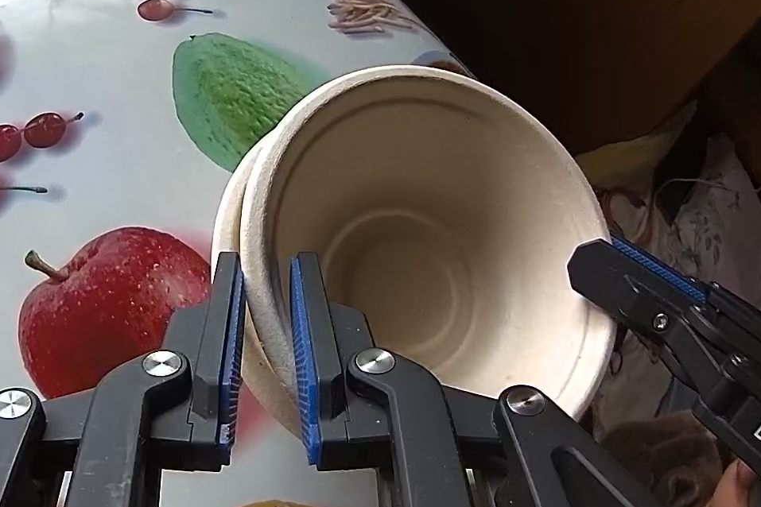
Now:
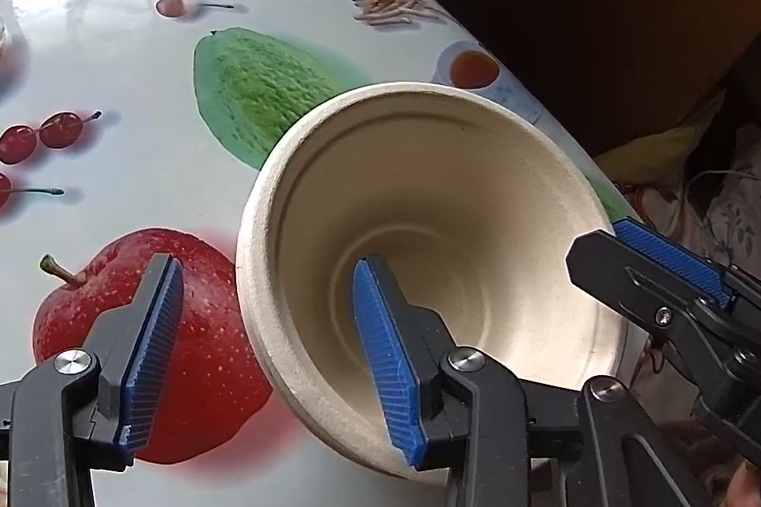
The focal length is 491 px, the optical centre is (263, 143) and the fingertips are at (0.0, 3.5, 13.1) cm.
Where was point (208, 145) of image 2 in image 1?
[185, 148]
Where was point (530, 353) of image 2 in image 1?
[516, 350]
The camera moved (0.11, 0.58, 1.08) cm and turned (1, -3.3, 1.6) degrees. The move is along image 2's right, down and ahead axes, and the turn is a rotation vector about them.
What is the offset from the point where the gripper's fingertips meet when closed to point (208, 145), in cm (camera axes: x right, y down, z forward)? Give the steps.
Same point in image 1: (185, 148)
Lens distortion: small
With the camera's turn undone = (185, 148) rotated by (-1, 3.3, -1.6) degrees = (214, 158)
Disparity in y = 158 - 145 = 13 px
Pixels from centre = 158 - 143 = 15 px
Depth = (focal length · move down - pixels from centre · move ahead) / disparity = (491 · 0.58 - 15 · 1.08) / 13 = (284.78 - 16.2) / 13 = 268.58 / 13 = 20.7 cm
Right of the camera = (x - centre x) · depth / focal length = (208 - 263) · 20.7 / 491 = -2.3 cm
Down from the camera = (y - centre y) · depth / focal length = (145 - 143) · 20.7 / 491 = 0.1 cm
Offset = (right, down, depth) - fingertips = (-2.3, 0.1, 20.7) - (0.0, 3.5, 13.1) = (-2.3, -3.4, 7.6) cm
Between the fingers? no
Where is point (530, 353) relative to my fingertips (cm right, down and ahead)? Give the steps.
Same point in image 1: (516, 350)
Lens distortion: too large to triangulate
Depth ≈ 13.7 cm
Right of the camera ≈ 9.0 cm
Down from the camera ≈ 7.1 cm
Offset = (right, down, depth) - fingertips = (9.0, 7.1, 13.7) - (0.0, 3.5, 13.1) = (9.0, 3.6, 0.6) cm
Between the fingers? no
